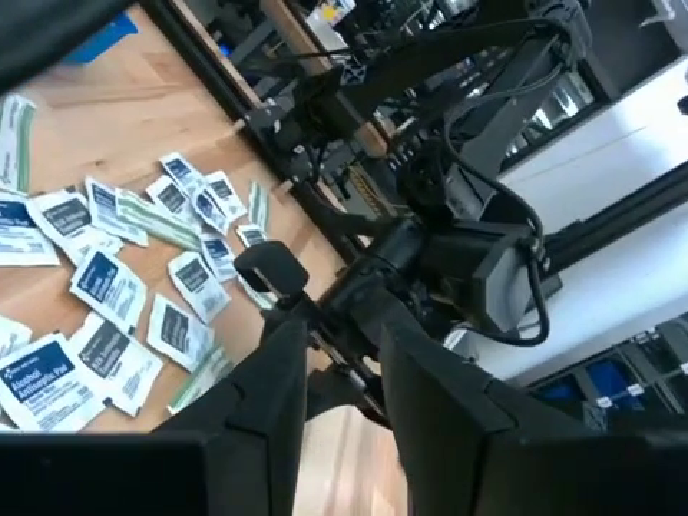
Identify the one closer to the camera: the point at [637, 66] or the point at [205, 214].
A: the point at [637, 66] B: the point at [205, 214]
B
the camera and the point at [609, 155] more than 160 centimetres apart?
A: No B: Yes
B
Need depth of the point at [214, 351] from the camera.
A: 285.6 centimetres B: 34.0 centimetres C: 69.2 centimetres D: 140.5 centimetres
B
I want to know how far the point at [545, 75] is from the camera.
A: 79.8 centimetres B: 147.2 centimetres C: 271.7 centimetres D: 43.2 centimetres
D
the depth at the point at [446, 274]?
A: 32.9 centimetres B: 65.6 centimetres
A
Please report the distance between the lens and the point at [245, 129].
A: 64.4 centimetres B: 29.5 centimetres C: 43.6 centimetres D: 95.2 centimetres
A
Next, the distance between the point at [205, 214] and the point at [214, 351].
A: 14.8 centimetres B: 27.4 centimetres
A
